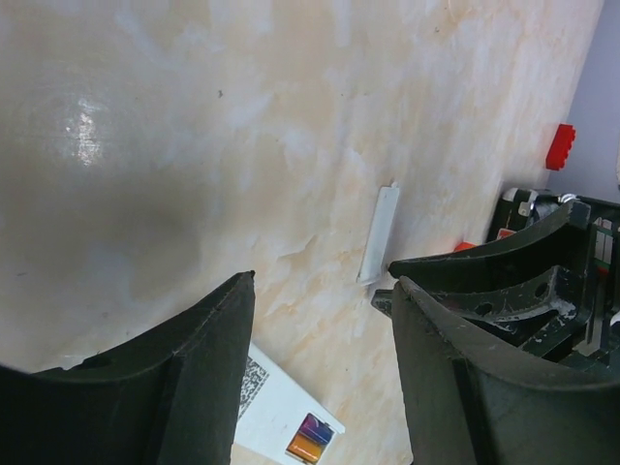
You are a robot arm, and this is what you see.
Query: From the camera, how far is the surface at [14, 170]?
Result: 0.102 meters
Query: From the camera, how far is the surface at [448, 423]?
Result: 0.081 meters
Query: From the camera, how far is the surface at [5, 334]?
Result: 0.111 meters
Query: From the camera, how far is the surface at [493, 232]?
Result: 0.471 meters
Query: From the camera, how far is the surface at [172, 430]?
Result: 0.071 meters
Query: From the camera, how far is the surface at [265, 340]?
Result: 0.203 meters
